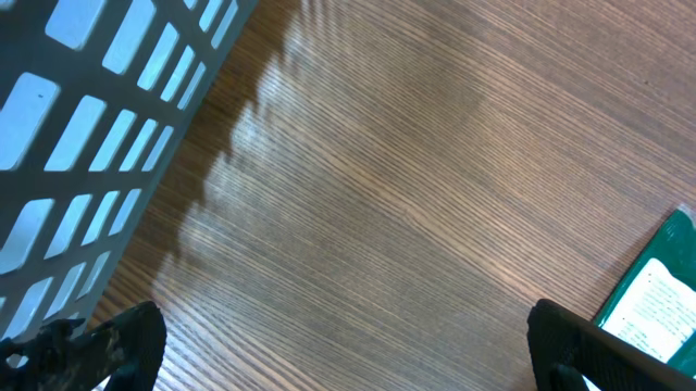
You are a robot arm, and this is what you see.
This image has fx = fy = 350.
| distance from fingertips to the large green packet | 261mm |
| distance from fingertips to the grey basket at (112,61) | 127mm |
